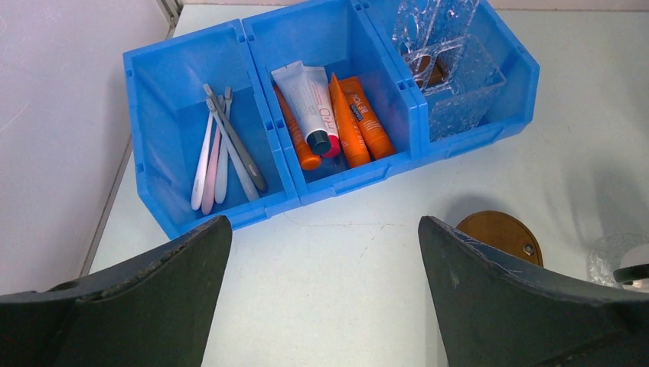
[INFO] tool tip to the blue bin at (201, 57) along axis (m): 0.333
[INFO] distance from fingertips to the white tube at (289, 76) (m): 0.376
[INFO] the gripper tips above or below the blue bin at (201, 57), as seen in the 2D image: below
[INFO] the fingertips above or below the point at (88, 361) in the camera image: above
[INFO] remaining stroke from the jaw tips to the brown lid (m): 0.128
